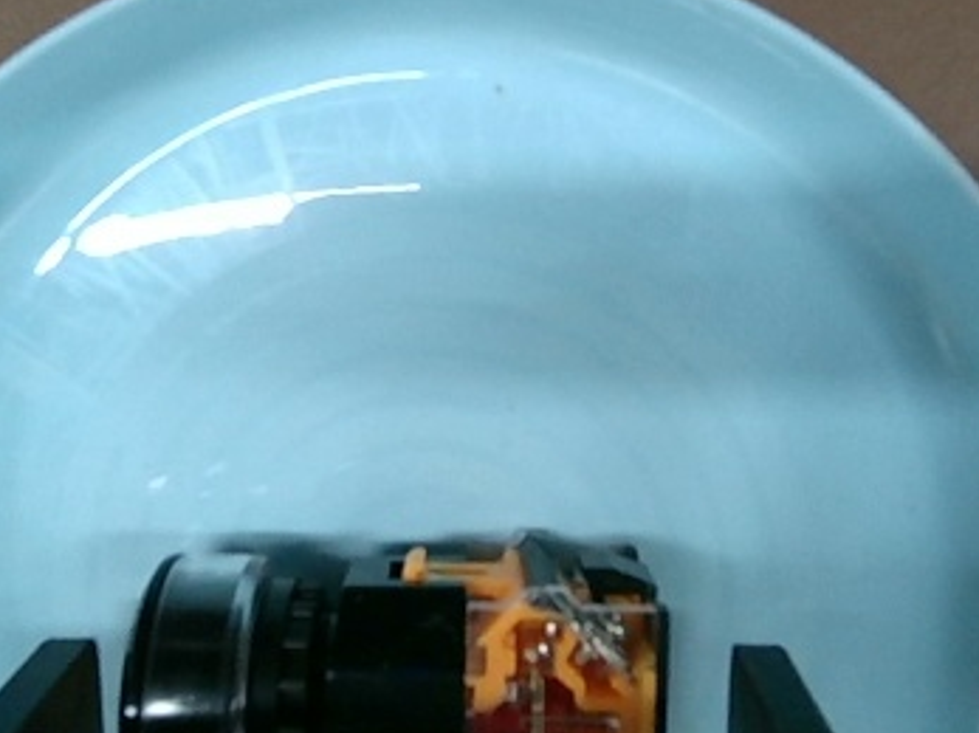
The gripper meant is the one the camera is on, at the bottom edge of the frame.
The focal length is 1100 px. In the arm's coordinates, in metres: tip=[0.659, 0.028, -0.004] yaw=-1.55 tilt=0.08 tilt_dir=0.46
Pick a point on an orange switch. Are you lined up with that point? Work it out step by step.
Orange switch: pixel (410, 709)
Where the gripper would land: (414, 707)
Offset right in the picture ≈ 0.003 m
Offset up in the picture ≈ 0.012 m
Picture right, in the arm's axes = (cos(yaw), sin(yaw)) = (cos(-1.55), sin(-1.55)) = (0.021, -1.000)
Picture up, in the arm's axes = (-sin(yaw), cos(yaw)) = (1.000, 0.021)
Move = offset right × picture right + offset up × picture up = 0.003 × (0.021, -1.000) + 0.012 × (1.000, 0.021) = (0.012, -0.003) m
Target = tip + move = (0.659, 0.028) + (0.012, -0.003) = (0.671, 0.025) m
Length of the move = √(0.012² + (-0.003)²) = 0.012 m
Lined up (within 0.02 m)? 0.012 < 0.02, so yes
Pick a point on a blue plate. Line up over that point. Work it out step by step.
Blue plate: pixel (416, 139)
Where the gripper would land: (414, 707)
Offset right in the picture ≈ 0.003 m
Offset up in the picture ≈ 0.084 m
Picture right, in the arm's axes = (cos(yaw), sin(yaw)) = (cos(-1.55), sin(-1.55)) = (0.021, -1.000)
Picture up, in the arm's axes = (-sin(yaw), cos(yaw)) = (1.000, 0.021)
Move = offset right × picture right + offset up × picture up = 0.003 × (0.021, -1.000) + 0.084 × (1.000, 0.021) = (0.084, -0.001) m
Target = tip + move = (0.659, 0.028) + (0.084, -0.001) = (0.743, 0.027) m
Length of the move = √(0.084² + (-0.001)²) = 0.084 m
Lined up already (within 0.02 m)? 0.084 ≥ 0.02, so no
